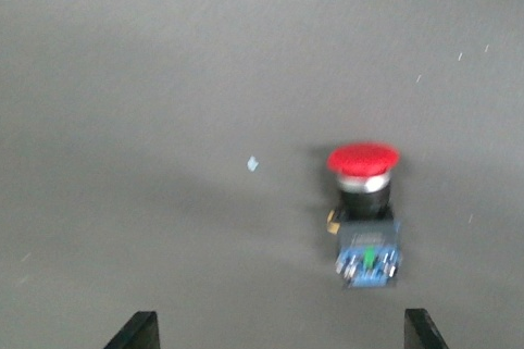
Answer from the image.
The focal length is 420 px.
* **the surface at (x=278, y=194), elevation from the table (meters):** 0.000
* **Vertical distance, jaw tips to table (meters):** 0.108
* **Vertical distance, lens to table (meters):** 0.247
